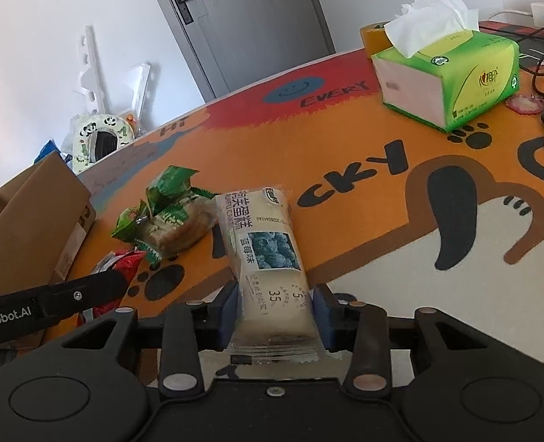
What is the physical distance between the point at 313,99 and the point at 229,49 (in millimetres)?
1641

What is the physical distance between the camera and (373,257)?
18.6cm

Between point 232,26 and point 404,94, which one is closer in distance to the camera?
point 404,94

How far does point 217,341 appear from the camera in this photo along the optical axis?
93 mm

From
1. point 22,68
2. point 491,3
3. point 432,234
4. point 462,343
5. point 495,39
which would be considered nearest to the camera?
point 462,343

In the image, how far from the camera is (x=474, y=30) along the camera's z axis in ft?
0.791

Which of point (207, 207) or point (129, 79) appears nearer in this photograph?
point (207, 207)

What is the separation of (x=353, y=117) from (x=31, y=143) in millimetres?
2327

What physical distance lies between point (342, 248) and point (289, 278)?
7.1cm

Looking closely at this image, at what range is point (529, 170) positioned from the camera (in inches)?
7.16

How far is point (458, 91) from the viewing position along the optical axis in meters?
0.221

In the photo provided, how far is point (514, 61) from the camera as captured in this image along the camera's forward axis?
0.740ft

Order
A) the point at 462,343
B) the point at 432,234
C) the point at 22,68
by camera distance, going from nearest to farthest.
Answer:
the point at 462,343 → the point at 432,234 → the point at 22,68

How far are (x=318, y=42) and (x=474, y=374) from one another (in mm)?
2135

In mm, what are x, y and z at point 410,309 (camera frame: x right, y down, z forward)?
(71, 46, 152)

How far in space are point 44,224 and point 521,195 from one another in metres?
0.406

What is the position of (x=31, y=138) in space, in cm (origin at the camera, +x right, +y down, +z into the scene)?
(-167.9, -55.8, 174.4)

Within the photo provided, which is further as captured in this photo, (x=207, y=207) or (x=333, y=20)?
(x=333, y=20)

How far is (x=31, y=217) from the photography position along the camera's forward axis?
0.822 feet

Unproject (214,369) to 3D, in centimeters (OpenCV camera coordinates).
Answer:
(-3.1, 8.0, 15.9)

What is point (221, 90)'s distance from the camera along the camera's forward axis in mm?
1896

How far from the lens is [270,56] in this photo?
72.03 inches

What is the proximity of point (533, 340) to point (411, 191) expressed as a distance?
0.440 ft
